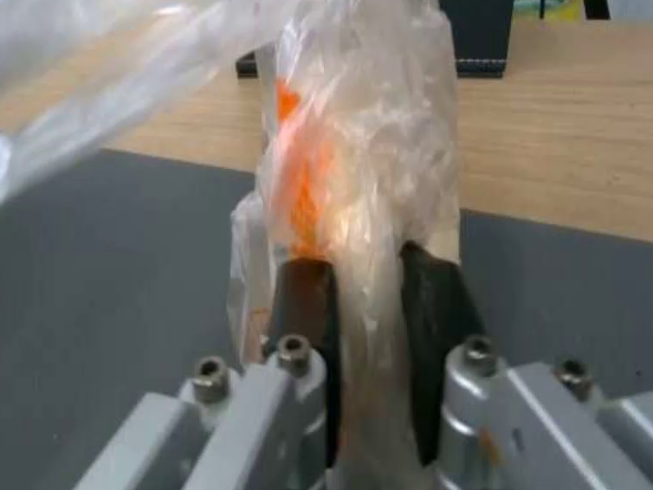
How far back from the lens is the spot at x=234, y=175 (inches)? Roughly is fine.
8 inches
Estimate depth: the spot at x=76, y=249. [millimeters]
178 millimeters
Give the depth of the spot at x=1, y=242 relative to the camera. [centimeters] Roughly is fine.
19 centimeters
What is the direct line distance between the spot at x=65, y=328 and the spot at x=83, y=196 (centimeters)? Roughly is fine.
8 centimeters
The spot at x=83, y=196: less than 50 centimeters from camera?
yes
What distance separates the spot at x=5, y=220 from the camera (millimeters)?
199 millimeters
